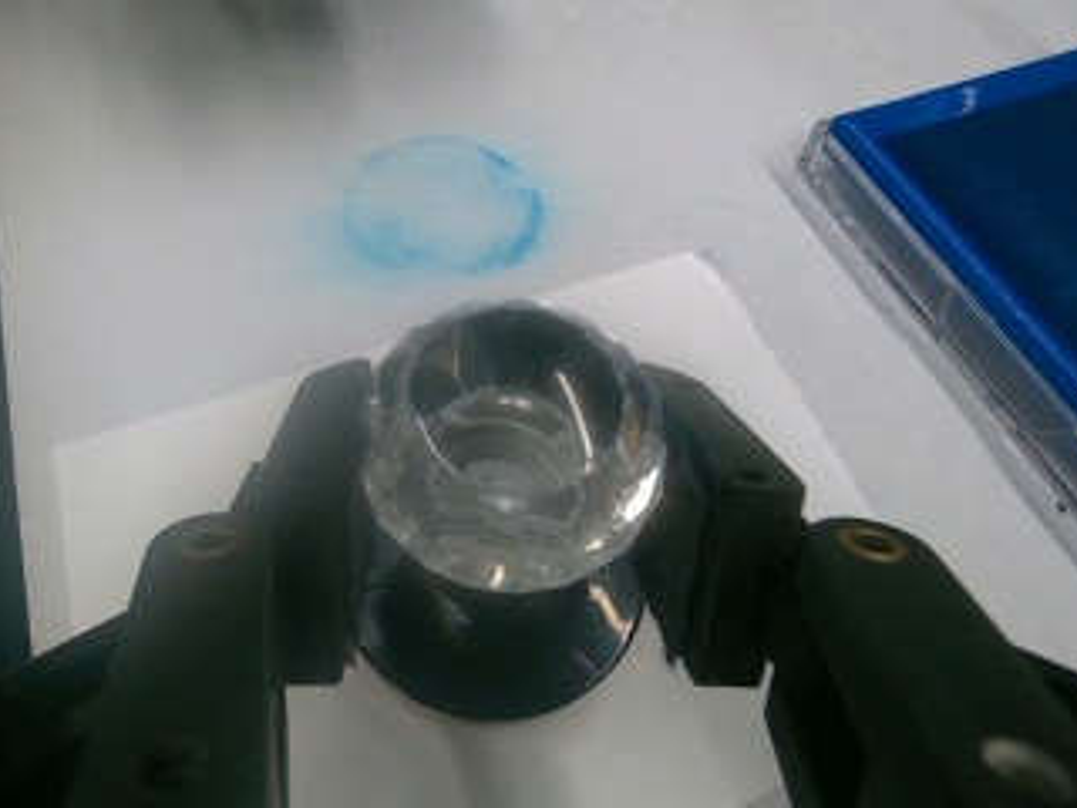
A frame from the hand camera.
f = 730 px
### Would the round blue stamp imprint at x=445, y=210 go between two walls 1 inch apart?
no

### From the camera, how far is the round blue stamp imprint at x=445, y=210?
about 7.0 inches

